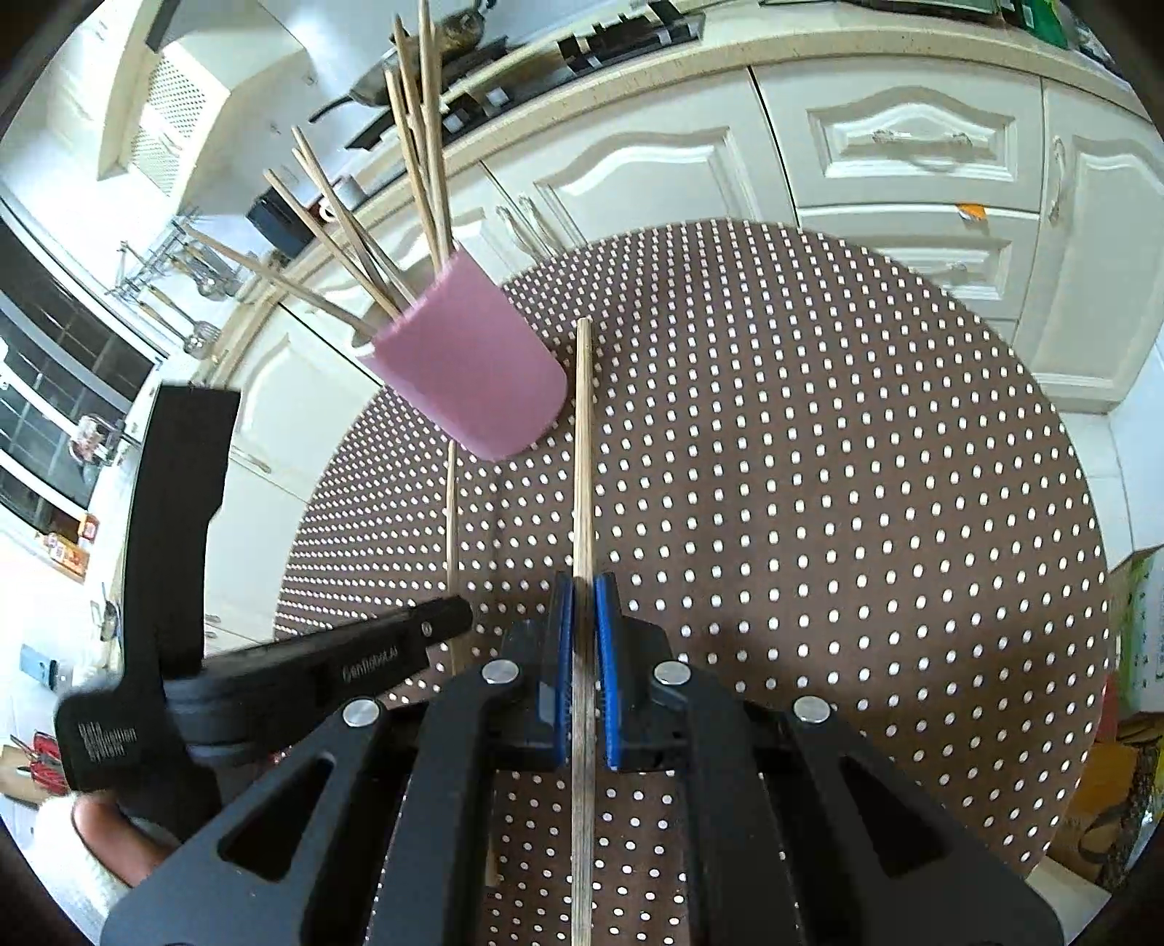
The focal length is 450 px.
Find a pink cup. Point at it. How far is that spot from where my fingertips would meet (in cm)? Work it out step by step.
Where the fingertips would meet: at (584, 598), depth ≈ 12.9 cm
Pink cup: at (463, 356), depth ≈ 20.4 cm
Forward = object depth - fingertip depth = 20.4 - 12.9 = 7.5 cm
Right of the fingertips ≈ -5.7 cm
Down from the fingertips ≈ -9.3 cm
Distance = sqrt(forward^2 + right^2 + down^2) = sqrt(7.5^2 + (-5.7)^2 + (-9.3)^2) = 13.2 cm
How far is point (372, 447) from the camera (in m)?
0.353
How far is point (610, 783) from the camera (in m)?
0.149
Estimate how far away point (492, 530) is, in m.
0.241
